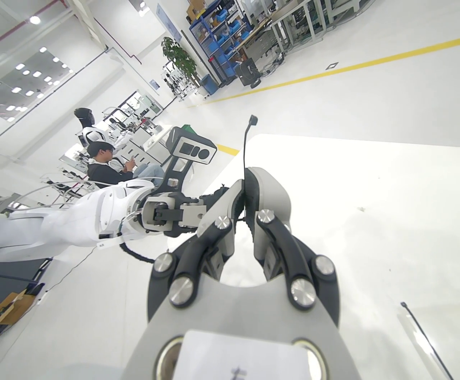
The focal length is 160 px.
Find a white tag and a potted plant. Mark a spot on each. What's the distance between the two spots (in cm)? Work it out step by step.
White tag: at (208, 355), depth ≈ 4.2 cm
Potted plant: at (173, 51), depth ≈ 417.0 cm
Gap across the image ≈ 378.7 cm
Depth gap = 417.0 − 4.2 = 412.8 cm
Distance = √(gap across the image² + depth gap²) = √(378.7² + 412.8²) = 560.2 cm
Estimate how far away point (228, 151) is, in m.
2.28
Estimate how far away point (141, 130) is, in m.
3.02
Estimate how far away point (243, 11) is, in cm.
332.8
